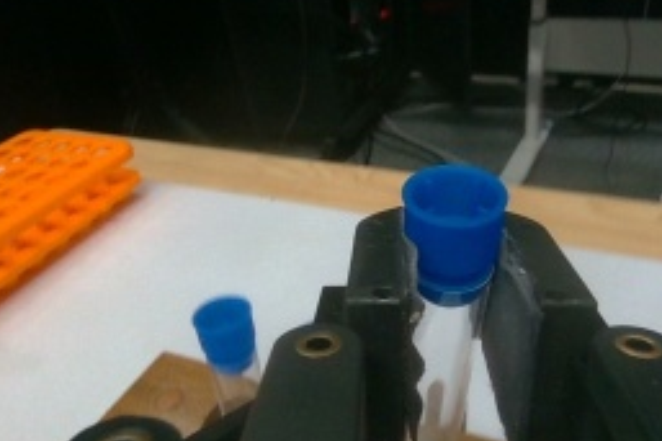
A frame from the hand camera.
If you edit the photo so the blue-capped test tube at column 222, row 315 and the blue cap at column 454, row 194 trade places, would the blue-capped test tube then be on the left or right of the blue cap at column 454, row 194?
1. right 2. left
1
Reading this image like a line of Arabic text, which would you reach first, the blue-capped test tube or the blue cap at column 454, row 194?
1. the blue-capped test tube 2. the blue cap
2
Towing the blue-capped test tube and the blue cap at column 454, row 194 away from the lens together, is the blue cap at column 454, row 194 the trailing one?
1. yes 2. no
1
